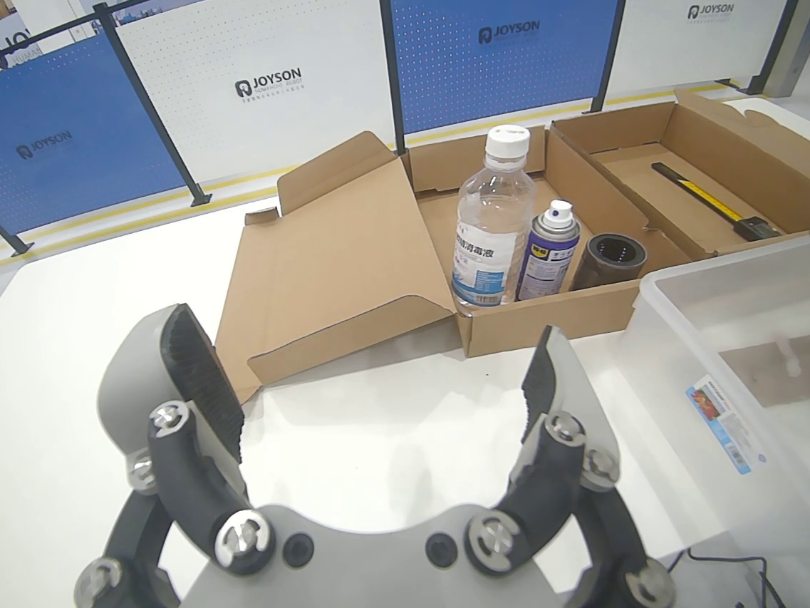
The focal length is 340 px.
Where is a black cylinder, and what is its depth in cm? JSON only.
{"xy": [613, 259], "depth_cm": 31.7}
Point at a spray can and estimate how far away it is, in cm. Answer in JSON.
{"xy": [556, 230], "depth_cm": 29.4}
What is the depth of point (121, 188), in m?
2.321
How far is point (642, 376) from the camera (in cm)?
28.0
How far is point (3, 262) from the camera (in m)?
2.376
